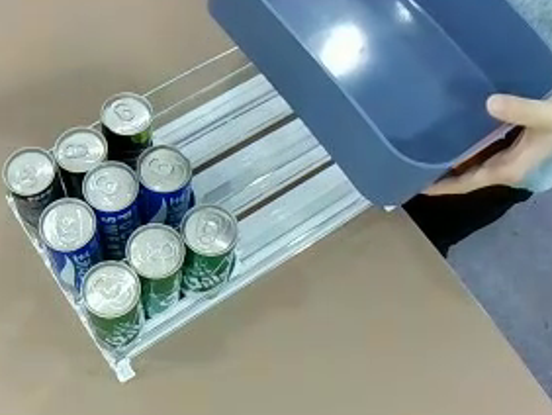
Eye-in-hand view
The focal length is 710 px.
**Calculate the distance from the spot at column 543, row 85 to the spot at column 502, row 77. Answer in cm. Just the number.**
4.7

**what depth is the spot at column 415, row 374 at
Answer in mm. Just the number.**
738

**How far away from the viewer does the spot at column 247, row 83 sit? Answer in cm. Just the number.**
86.7

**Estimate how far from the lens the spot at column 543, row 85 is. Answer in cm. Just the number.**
57.2

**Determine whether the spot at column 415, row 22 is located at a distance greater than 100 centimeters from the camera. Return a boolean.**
false

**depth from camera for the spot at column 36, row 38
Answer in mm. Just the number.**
860

